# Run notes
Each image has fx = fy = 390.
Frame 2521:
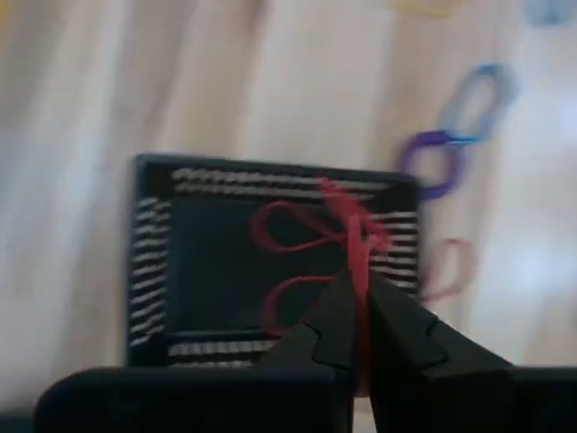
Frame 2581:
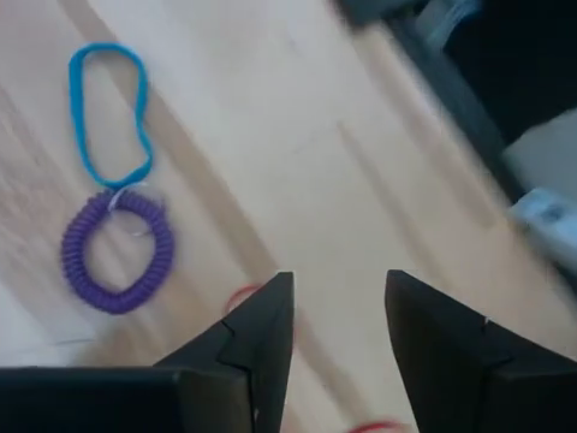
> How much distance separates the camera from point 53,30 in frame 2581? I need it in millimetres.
Approx. 197 millimeters.
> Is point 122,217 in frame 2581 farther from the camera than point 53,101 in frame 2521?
Nope.
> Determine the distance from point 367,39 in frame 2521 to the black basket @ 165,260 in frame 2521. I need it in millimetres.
Approx. 200 millimeters.
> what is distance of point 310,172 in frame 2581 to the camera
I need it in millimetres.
Approx. 205 millimeters.
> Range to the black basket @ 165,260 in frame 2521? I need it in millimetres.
Approx. 232 millimeters.
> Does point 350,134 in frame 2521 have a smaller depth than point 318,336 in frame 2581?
Nope.
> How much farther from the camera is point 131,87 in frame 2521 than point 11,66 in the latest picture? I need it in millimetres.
47 millimeters.
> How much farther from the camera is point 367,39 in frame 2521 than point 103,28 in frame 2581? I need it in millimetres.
72 millimeters.
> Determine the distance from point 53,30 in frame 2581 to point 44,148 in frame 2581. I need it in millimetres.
Approx. 60 millimeters.
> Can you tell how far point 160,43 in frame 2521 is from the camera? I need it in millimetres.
Approx. 244 millimeters.
